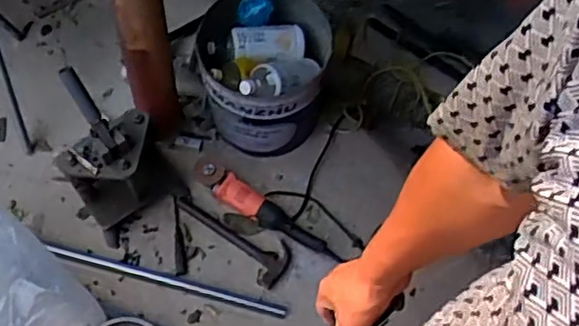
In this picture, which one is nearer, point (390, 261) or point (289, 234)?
point (390, 261)

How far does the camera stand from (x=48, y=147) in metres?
1.64

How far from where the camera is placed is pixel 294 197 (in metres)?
1.60

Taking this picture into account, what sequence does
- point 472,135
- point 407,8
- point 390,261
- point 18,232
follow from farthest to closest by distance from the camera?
point 407,8 → point 18,232 → point 390,261 → point 472,135

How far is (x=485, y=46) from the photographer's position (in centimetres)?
192.9

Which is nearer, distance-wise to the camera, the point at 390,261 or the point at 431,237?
the point at 431,237

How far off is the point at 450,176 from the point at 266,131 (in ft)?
3.37

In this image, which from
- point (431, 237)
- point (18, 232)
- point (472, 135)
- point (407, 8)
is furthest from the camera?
point (407, 8)

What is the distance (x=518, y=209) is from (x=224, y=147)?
48.65 inches

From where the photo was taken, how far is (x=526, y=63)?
1.158 feet

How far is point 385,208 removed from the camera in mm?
1574

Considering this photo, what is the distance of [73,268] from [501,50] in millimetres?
1305

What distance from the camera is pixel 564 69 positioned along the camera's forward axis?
0.29 m

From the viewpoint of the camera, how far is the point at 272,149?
161.0cm

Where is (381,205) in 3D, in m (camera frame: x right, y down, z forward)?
(0.214, 0.099, 1.579)

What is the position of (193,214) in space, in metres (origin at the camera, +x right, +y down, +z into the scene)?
(-0.234, 0.125, 1.589)

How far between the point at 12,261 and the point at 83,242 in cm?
21.8

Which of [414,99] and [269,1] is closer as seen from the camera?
[269,1]

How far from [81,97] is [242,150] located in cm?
48.7

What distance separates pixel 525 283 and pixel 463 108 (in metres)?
0.14

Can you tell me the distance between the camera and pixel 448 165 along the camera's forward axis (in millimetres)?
512

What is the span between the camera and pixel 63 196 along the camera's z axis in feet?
5.22

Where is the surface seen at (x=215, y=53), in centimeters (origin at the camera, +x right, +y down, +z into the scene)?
(-17.3, -25.5, 151.7)
